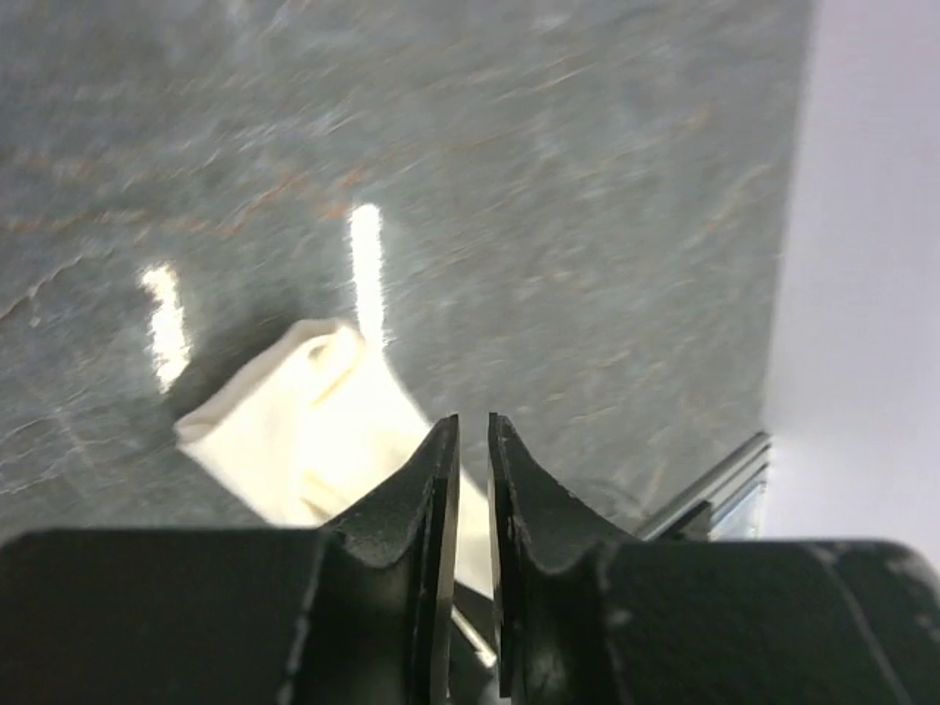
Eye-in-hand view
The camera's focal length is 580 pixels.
The lateral offset of the fabric located at column 315, row 422 from the gripper fingertips is 72 millimeters left.
The axial distance from the jaws to the fabric located at column 315, row 422 is 63 millimeters.
